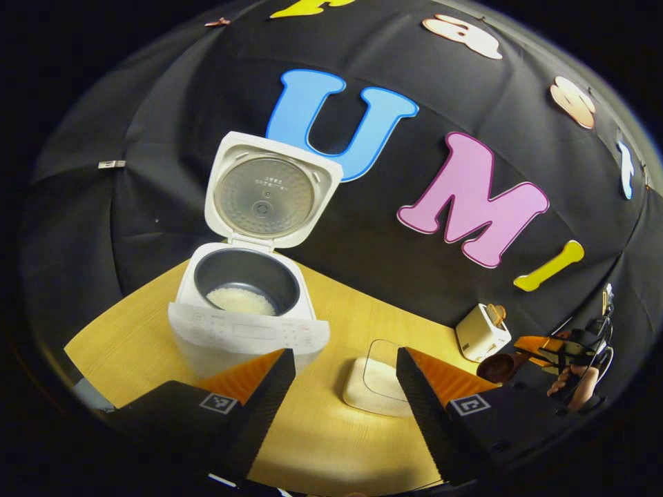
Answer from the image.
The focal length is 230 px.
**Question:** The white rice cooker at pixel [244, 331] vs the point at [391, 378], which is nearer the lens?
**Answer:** the white rice cooker at pixel [244, 331]

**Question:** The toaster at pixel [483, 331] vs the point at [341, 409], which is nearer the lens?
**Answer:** the point at [341, 409]

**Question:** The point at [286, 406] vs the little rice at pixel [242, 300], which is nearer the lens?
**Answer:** the point at [286, 406]

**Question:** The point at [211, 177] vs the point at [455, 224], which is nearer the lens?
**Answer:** the point at [211, 177]

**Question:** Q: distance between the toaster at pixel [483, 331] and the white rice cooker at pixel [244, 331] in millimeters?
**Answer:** 729 millimetres

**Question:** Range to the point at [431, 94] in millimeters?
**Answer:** 330 millimetres

